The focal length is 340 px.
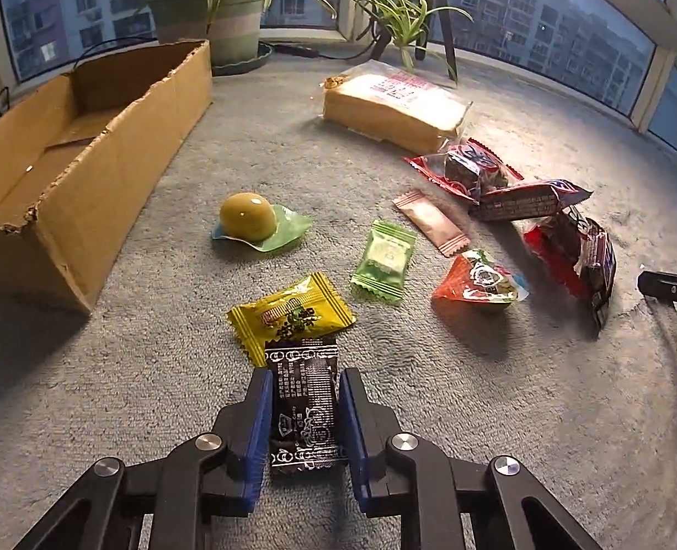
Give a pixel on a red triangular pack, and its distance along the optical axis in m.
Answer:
(478, 283), 0.151 m

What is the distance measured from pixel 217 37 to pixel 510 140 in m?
0.338

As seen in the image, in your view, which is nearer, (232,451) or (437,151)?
(232,451)

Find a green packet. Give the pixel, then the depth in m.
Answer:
[384,261], 0.168 m

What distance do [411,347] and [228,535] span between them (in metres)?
0.105

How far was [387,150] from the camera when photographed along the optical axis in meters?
0.249

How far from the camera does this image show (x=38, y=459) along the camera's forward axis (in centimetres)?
8.2

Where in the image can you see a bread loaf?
(395, 106)

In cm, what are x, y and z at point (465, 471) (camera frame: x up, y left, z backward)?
(-4.7, -3.2, -6.9)

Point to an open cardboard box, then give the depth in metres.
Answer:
[53, 167], 0.198 metres

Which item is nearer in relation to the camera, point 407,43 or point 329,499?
point 329,499

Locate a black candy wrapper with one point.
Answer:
(304, 404)

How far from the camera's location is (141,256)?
15.6 centimetres

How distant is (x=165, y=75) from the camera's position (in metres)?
0.257

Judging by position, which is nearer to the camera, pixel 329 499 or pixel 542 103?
pixel 329 499

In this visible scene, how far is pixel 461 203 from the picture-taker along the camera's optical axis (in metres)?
0.217

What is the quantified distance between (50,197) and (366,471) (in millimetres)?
137

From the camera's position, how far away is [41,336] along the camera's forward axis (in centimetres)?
11.7

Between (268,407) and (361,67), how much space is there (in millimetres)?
288

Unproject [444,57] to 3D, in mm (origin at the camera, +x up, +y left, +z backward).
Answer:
(405, -205, -517)

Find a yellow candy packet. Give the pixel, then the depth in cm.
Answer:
(291, 316), 13.5 cm

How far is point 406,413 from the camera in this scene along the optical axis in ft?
0.407

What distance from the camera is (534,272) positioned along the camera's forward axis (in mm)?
185
